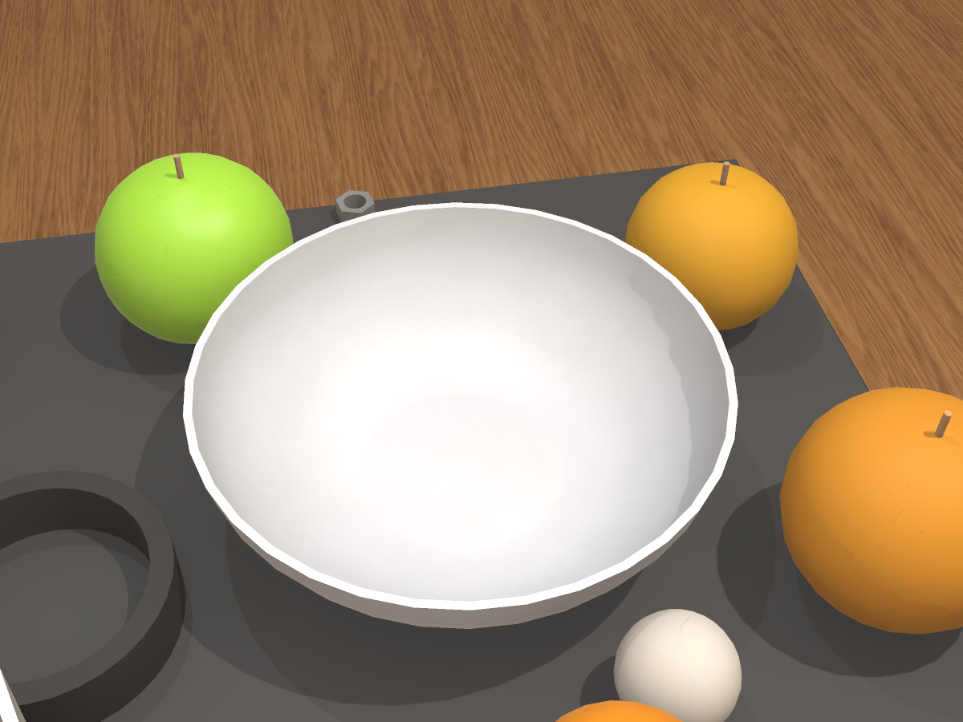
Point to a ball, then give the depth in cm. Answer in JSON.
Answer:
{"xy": [679, 666], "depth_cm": 35.9}

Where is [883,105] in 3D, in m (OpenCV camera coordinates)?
(0.630, -0.401, 1.879)

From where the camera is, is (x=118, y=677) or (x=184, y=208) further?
(x=184, y=208)

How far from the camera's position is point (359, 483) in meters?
0.449

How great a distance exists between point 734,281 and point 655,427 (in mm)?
70

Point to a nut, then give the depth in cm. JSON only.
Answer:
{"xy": [354, 204], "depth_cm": 56.8}

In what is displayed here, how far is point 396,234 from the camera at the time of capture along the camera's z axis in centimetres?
48.4

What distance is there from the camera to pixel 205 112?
1844 mm

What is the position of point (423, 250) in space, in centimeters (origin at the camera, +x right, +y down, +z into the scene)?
(-2.4, -4.5, 49.0)

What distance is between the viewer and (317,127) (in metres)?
1.821

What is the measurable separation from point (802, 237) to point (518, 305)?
1.244 meters

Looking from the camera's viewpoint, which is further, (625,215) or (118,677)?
(625,215)

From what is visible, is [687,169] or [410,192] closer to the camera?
[687,169]

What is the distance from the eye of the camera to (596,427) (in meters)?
0.465

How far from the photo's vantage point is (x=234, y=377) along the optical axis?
17.46 inches

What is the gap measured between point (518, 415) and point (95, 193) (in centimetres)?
137.5

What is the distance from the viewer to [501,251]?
49.0cm

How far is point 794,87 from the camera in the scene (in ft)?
6.268

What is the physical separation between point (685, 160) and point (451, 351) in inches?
53.24
